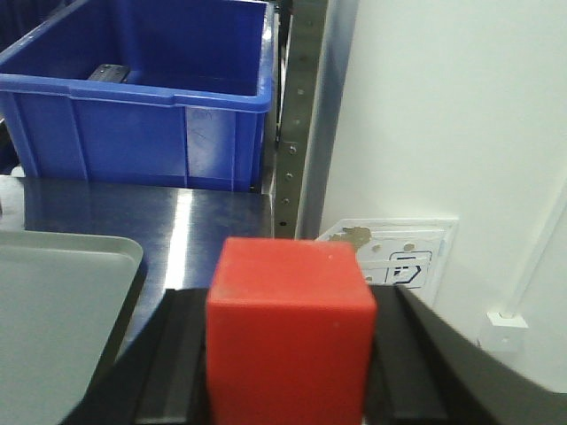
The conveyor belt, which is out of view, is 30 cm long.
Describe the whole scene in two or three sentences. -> A red, out-of-focus object fills the bottom centre of the view, with dark shapes on either side of it. Behind it, a blue bin and a grey tray sit on the left around a shiny dark surface. To the right are an upright metal post, a large pale panel and a whitish flat piece with a black marking.
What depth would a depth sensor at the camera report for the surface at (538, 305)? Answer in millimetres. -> 1039 millimeters.
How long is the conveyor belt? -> 30 cm
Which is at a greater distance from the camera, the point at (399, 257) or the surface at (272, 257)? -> The point at (399, 257).
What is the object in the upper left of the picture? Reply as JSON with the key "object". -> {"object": "blue bin"}
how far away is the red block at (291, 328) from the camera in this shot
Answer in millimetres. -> 89 millimeters.
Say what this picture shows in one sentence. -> A blurry red block-like object is close to the camera, in front of a work surface with a blue bin, a grey tray and a metal post.
